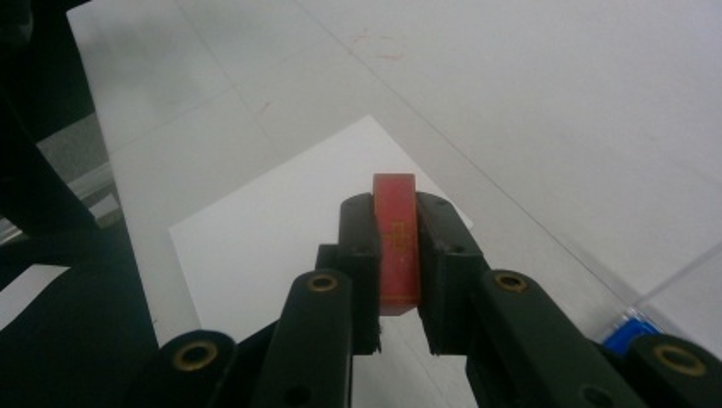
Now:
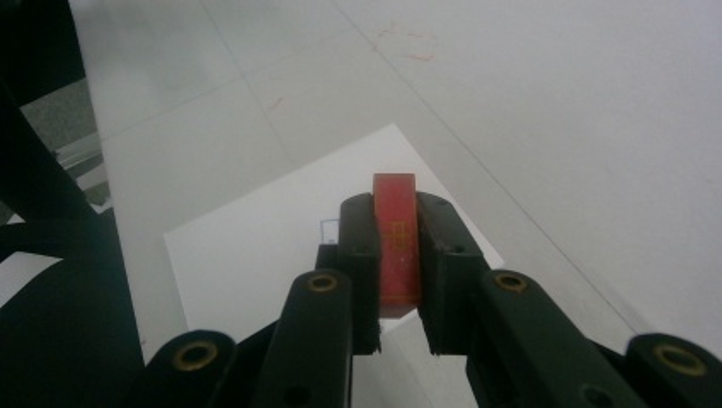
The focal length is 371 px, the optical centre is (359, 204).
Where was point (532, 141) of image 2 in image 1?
[498, 120]
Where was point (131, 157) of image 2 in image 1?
[135, 166]
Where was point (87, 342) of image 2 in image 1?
[101, 334]
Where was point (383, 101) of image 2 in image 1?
[362, 97]
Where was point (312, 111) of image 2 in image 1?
[297, 111]
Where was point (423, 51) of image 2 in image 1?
[395, 51]
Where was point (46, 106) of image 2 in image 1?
[54, 144]
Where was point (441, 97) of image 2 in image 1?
[414, 89]
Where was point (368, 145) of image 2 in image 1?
[349, 136]
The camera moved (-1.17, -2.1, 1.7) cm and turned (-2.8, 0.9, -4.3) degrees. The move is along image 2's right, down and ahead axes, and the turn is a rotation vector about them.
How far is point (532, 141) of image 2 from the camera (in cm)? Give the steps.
Same point in image 1: (498, 120)
Lens distortion: small
With the camera's turn undone = (498, 120) rotated by (2.8, -0.9, 4.3) degrees = (500, 112)
Disparity in x = 500 - 532 = -32 px
Pixels from centre = 500 - 359 = 141 px
Depth = (focal length * move right - pixels from centre * move ahead) / disparity = (371 * (-1.17) - 141 * 1.7) / (-32) = (-434.07 - 239.7) / (-32) = -673.77 / (-32) = 21.1 cm
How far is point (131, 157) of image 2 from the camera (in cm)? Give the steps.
Same point in image 1: (135, 166)
Lens distortion: small
With the camera's turn undone = (135, 166) rotated by (2.8, -0.9, 4.3) degrees = (130, 130)
Disparity in y = 130 - 157 = -27 px
Pixels from centre = 130 - 204 = -74 px
Depth = (focal length * move down - pixels from centre * move ahead) / disparity = (371 * (-2.1) - (-74) * 1.7) / (-27) = (-779.1 - (-125.8)) / (-27) = -653.3 / (-27) = 24.2 cm
